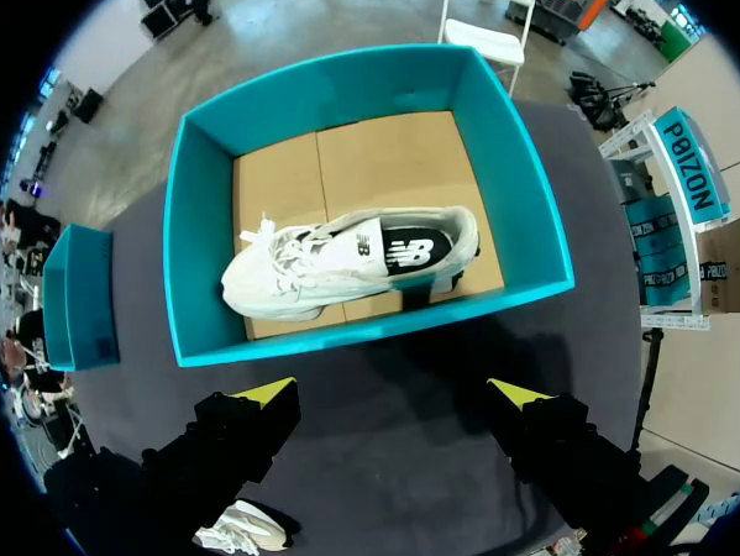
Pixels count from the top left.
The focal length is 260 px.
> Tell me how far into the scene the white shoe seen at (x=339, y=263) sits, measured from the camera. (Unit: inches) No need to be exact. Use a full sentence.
Seen from the camera, the white shoe seen at (x=339, y=263) lies at a depth of 9 in.
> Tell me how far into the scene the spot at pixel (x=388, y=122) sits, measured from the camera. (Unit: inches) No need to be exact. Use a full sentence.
In this image, the depth of the spot at pixel (x=388, y=122) is roughly 13 in.
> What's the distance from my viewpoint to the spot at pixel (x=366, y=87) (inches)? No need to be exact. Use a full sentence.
In camera coordinates, the spot at pixel (x=366, y=87) has a depth of 11 in.
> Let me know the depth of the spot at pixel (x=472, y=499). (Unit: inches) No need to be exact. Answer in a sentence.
The distance between the camera and the spot at pixel (x=472, y=499) comes out to 11 in.
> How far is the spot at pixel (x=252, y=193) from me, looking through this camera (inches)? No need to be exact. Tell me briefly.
The spot at pixel (x=252, y=193) sits 14 in from the camera.
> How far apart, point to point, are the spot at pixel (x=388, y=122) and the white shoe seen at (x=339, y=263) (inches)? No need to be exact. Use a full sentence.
Taking depth into account, the spot at pixel (x=388, y=122) and the white shoe seen at (x=339, y=263) are 10 in apart.
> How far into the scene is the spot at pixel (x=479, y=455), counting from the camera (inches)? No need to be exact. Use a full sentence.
The camera depth at the spot at pixel (x=479, y=455) is 11 in.
